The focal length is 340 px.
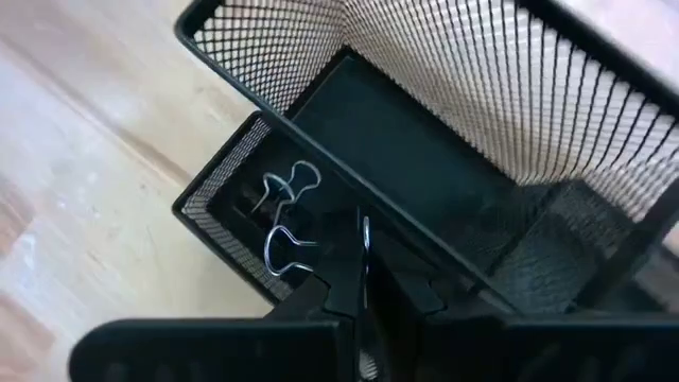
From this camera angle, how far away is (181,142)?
0.583 feet

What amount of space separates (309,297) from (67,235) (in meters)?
0.176

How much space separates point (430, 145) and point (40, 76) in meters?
0.207

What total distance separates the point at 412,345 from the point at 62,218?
0.194m

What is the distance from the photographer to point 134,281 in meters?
0.175

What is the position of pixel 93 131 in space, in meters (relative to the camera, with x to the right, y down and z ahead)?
(-0.127, -0.031, 0.180)

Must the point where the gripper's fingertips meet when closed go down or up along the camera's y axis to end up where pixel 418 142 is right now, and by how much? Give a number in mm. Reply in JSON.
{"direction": "up", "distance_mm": 42}

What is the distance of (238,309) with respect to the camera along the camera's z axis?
0.173 meters

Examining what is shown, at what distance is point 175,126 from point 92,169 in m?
0.049

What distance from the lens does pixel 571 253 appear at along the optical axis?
0.554 feet

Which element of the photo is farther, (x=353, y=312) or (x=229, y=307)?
(x=229, y=307)

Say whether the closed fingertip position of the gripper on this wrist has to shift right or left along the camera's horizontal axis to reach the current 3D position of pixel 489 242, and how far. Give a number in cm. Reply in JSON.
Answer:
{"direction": "right", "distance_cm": 6.5}

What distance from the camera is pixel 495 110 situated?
6.75 inches

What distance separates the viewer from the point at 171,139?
17.8cm

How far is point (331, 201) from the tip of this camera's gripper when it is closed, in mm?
61

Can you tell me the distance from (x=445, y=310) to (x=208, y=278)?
143 mm

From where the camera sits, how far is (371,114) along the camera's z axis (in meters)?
0.175

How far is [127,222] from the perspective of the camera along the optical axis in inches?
6.97

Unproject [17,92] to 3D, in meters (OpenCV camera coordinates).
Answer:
(-0.170, -0.052, 0.182)

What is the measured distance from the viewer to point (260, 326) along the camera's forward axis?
0.034 m

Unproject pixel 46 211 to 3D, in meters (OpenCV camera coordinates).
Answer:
(-0.152, 0.011, 0.179)

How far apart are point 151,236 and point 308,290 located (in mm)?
140

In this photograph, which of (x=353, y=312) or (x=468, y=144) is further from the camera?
(x=468, y=144)

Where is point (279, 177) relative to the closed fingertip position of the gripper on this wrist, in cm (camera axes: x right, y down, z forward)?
(-3.8, -2.4, 5.8)

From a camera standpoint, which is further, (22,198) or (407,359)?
(22,198)
